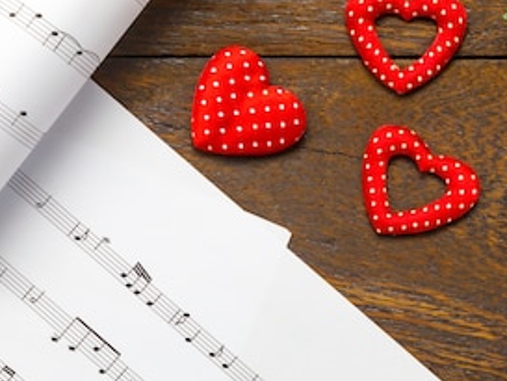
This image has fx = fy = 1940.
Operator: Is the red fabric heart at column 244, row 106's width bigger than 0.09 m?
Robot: no
